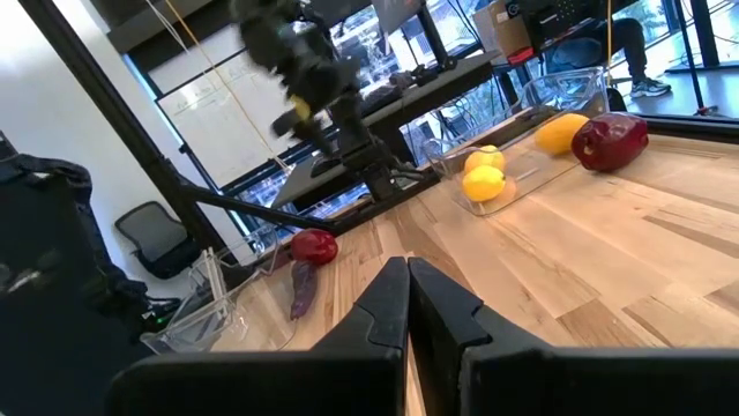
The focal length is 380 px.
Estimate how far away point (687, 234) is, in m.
0.32
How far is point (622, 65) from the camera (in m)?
2.72
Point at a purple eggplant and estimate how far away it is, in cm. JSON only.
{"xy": [304, 267], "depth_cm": 65.8}
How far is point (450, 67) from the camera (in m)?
1.14
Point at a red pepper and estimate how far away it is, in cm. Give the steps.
Location: (612, 139)
Endpoints: (594, 118), (628, 162)
Apparent size = sqrt((628 - 594)^2 + (162 - 118)^2) = 56 px
True size: about 6.8 cm
Depth = focal length * true size / apparent size = 380 * 6.8 / 56 = 46.1 cm
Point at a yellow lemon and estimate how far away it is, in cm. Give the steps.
Location: (483, 183)
Endpoints: (463, 183), (505, 183)
Apparent size = 505 - 463 = 42 px
True size: about 5.9 cm
Depth = focal length * true size / apparent size = 380 * 5.9 / 42 = 53.4 cm
